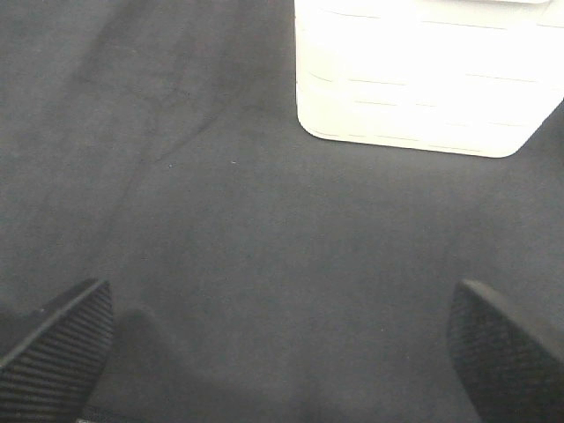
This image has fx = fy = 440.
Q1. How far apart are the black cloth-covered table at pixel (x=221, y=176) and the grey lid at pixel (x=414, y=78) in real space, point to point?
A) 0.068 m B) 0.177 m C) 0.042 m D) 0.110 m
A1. B

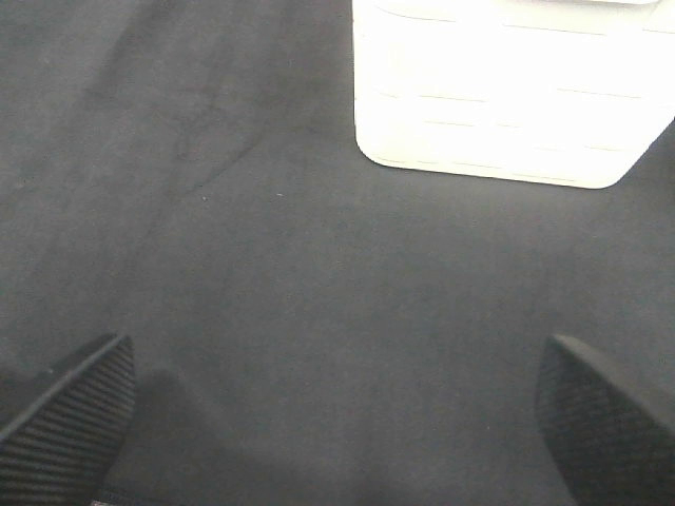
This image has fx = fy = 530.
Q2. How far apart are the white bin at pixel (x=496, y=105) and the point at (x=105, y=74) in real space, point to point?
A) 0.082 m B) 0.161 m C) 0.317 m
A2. C

